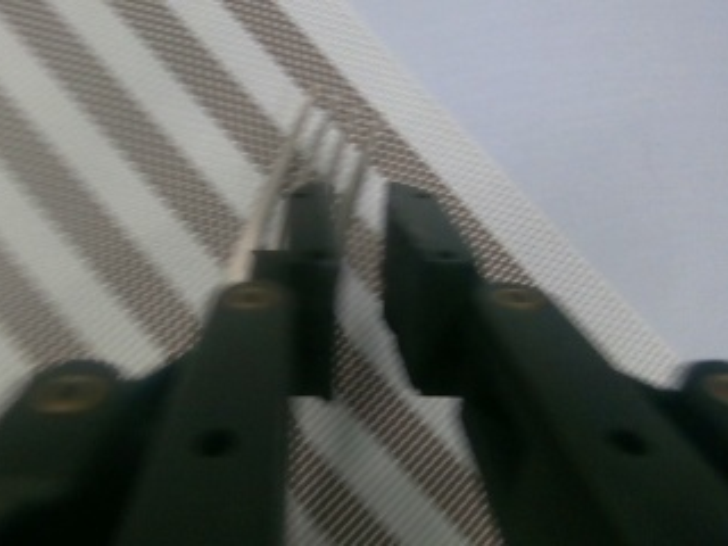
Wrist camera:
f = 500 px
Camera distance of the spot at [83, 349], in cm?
10.5 cm
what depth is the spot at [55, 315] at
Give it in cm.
10.5 cm
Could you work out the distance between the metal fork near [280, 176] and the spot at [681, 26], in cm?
13.1 cm
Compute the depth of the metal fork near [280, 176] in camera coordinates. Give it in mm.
121 mm
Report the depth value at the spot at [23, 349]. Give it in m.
0.102 m
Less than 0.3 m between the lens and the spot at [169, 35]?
Yep
